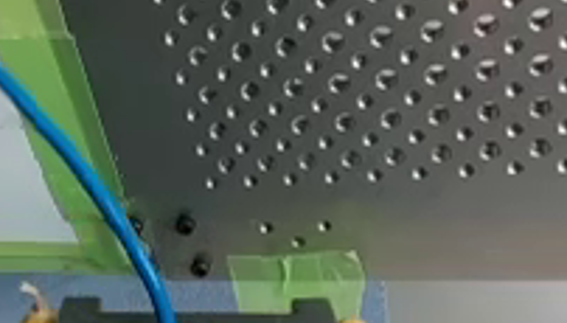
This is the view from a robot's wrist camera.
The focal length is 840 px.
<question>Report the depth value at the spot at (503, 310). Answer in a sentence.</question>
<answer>In camera coordinates, the spot at (503, 310) has a depth of 56.8 centimetres.</answer>
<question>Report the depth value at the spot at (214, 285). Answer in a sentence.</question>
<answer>In camera coordinates, the spot at (214, 285) has a depth of 58.0 centimetres.</answer>
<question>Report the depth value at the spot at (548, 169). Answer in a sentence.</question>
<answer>In camera coordinates, the spot at (548, 169) has a depth of 38.3 centimetres.</answer>
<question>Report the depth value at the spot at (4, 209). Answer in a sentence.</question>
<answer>In camera coordinates, the spot at (4, 209) has a depth of 45.3 centimetres.</answer>
